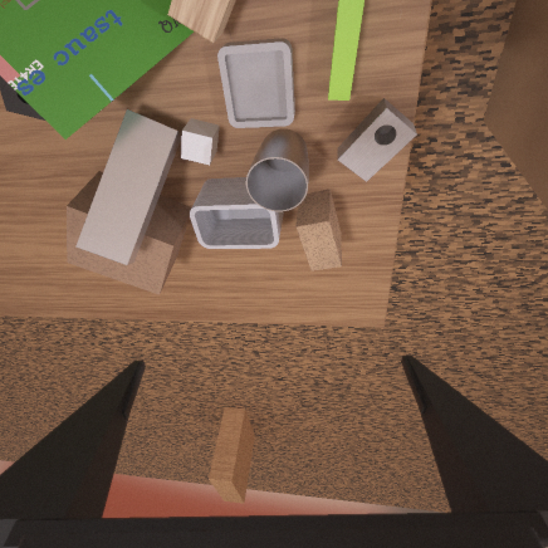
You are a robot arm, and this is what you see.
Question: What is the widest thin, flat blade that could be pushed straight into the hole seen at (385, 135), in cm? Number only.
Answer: 2.0

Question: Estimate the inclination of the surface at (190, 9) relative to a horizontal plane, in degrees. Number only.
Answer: 0

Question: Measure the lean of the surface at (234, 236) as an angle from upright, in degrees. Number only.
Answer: 0

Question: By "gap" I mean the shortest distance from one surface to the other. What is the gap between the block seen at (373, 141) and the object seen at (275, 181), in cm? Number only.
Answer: 2.9

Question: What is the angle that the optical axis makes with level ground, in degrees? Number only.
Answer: 44

